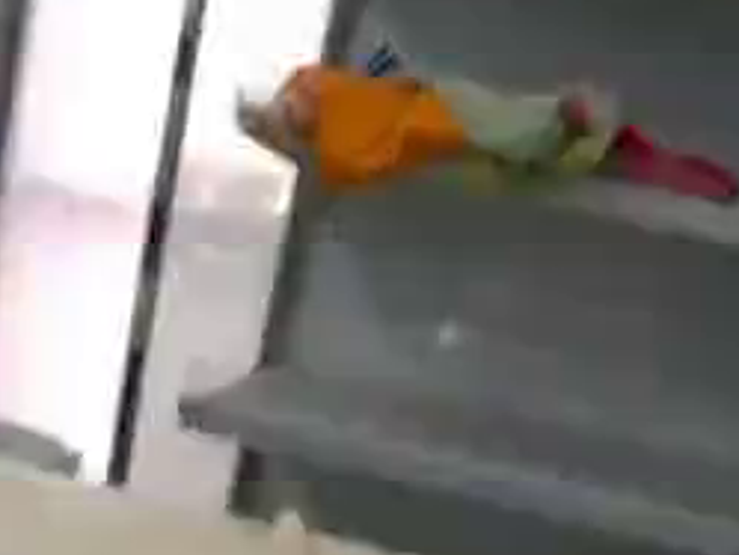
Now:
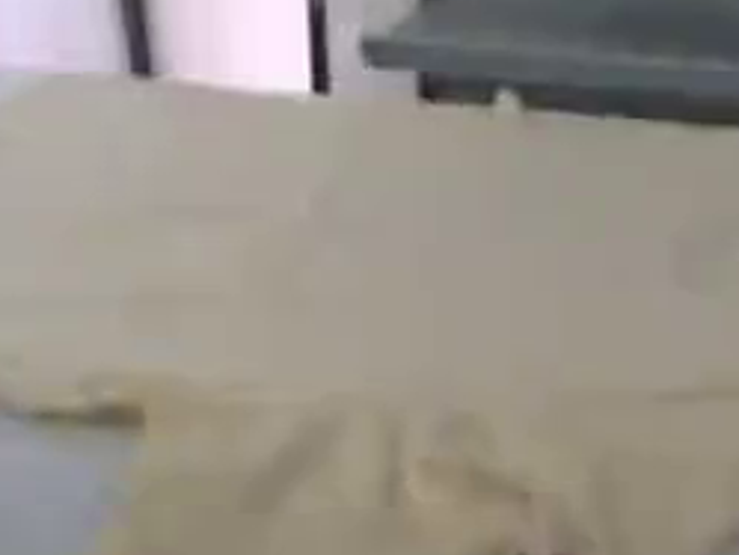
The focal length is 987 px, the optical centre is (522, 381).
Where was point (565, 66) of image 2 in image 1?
[388, 458]
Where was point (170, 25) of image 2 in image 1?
out of view
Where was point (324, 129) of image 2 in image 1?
[70, 531]
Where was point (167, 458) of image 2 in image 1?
out of view
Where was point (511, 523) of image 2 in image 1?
out of view
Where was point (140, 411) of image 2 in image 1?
out of view
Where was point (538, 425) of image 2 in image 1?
out of view
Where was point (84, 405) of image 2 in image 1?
out of view
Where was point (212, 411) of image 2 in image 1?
out of view
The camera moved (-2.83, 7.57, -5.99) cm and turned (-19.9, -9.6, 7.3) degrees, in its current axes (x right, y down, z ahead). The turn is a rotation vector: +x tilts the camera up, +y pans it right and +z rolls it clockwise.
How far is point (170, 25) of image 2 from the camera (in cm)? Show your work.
Same point in image 1: out of view, so can't triangulate
Depth ≈ 191.5 cm
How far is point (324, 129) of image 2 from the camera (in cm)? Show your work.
Same point in image 1: (70, 531)
Lens distortion: small
Corrected for the turn = (70, 531) rotated by (19.9, 9.6, -7.3) degrees = (258, 229)
Parallax in y = 229 - 129 = 100 px
Pixels from centre = 229 - 381 = -152 px
Depth = (focal length * move down - pixels from centre * move ahead) / parallax = (987 * 7.57 - (-152) * (-5.99)) / 100 = (7471.59 - 910.48) / 100 = 6561.11 / 100 = 65.6 cm
